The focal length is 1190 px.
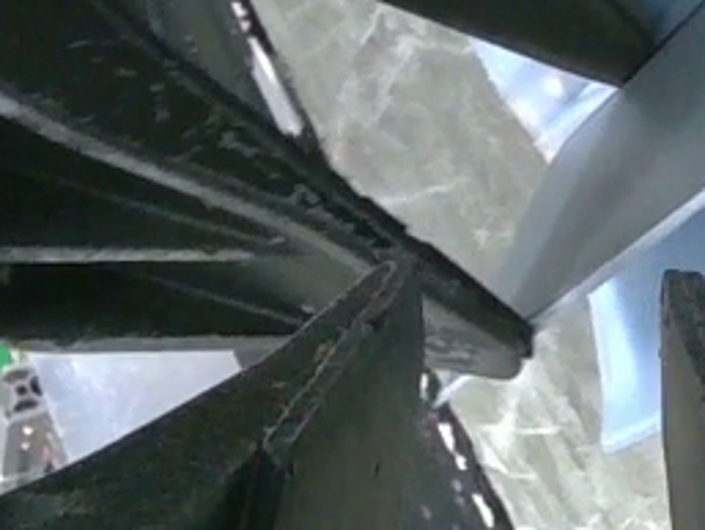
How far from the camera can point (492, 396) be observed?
28.7 cm

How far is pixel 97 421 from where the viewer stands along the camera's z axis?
69.3cm

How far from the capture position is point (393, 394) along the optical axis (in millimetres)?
123

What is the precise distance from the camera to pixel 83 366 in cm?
68.4

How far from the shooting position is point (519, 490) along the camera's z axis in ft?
0.95

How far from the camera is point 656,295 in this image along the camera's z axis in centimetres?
21.7

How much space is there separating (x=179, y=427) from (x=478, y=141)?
17.2 cm

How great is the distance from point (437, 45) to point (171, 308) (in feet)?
0.35

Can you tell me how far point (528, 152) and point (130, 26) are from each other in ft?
0.39

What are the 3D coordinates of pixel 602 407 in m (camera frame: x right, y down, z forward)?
(0.052, 0.030, 0.247)

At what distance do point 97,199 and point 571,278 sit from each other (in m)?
0.06

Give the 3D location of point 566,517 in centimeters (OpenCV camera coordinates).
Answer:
(4.9, 5.7, 27.3)

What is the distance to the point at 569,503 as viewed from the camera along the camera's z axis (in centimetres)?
27.0

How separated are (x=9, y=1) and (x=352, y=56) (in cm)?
17.8

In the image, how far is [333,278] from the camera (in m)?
0.16

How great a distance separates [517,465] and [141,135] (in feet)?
0.56

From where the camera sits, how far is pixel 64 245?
16.6 centimetres

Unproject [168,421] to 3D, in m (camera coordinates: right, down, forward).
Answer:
(-0.014, 0.012, 0.099)
